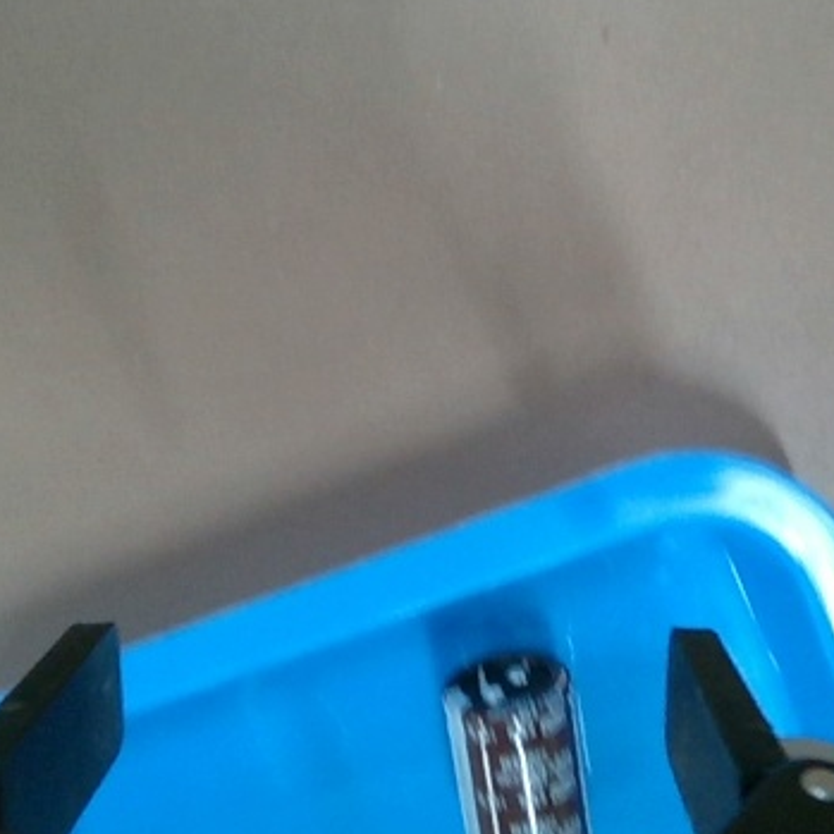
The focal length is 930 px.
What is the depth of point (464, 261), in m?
0.221
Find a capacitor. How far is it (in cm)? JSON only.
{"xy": [522, 773], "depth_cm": 20.3}
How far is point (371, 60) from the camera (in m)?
0.218
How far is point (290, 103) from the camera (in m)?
0.221
